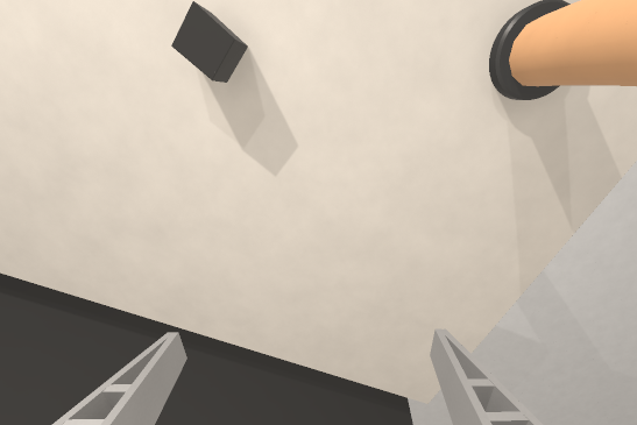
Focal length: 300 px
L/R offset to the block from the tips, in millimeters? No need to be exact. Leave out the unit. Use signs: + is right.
-112
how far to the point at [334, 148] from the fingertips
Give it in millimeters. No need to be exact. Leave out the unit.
319
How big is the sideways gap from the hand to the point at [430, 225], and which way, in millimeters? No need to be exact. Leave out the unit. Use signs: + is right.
+148
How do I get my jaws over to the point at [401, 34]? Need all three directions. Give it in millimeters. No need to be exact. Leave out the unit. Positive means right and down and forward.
[+86, -143, +317]
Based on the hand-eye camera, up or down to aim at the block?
up
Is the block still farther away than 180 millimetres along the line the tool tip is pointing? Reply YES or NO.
YES
